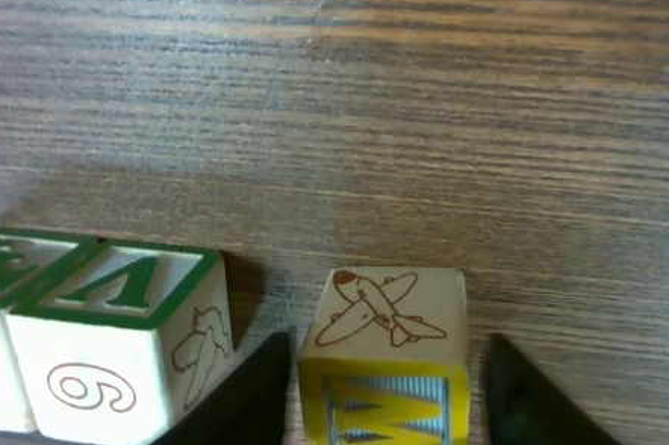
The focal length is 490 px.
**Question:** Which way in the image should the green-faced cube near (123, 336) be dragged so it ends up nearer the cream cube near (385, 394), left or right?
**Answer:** right

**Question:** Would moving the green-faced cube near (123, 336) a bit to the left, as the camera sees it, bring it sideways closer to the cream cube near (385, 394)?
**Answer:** no

